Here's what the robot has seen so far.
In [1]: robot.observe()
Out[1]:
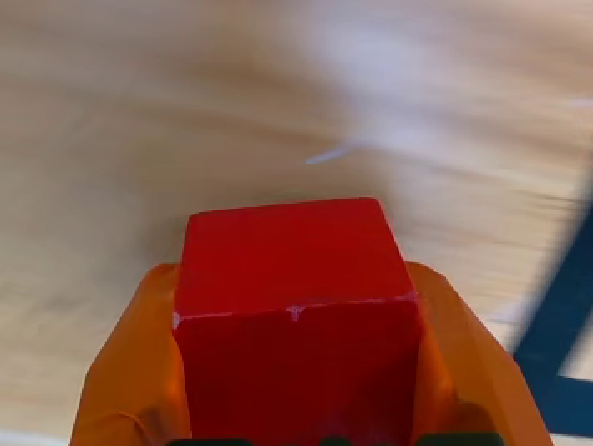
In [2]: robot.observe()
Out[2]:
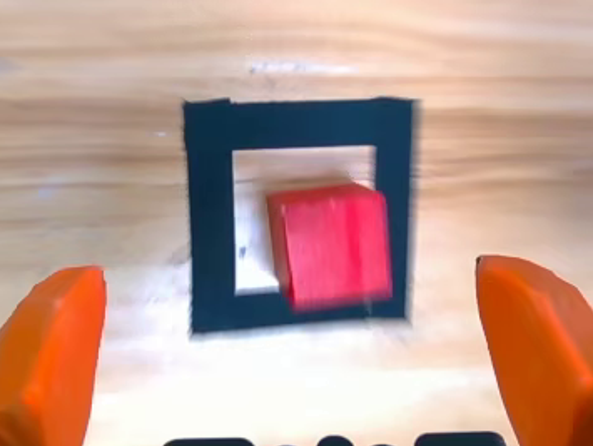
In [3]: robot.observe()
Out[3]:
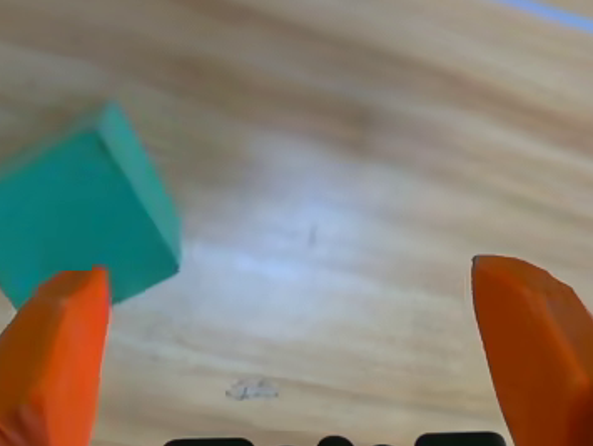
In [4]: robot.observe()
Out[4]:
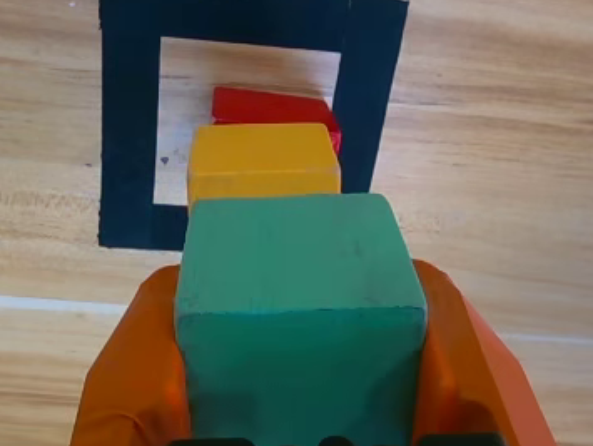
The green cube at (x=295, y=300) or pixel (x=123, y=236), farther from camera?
Pixel (x=123, y=236), I'd say.

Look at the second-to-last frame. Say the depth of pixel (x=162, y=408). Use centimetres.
The camera is 21.5cm from pixel (x=162, y=408).

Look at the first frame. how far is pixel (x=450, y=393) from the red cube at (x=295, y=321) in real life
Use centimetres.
Somewhere around 2.6cm.

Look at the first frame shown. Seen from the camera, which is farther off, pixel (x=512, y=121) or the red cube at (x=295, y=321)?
It's pixel (x=512, y=121).

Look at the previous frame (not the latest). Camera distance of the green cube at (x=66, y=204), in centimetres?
About 14.7cm from the camera.

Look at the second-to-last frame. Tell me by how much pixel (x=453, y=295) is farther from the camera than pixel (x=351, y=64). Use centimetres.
Pixel (x=453, y=295) sits 3.1cm further back.

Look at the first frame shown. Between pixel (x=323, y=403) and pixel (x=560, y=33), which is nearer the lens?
The closer one is pixel (x=323, y=403).

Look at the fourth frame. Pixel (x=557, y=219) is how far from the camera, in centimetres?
It's about 26.9cm away.

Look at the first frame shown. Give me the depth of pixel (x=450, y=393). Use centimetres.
9.8cm from the camera.

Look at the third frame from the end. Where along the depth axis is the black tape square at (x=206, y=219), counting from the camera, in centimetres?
That's 28.5cm.

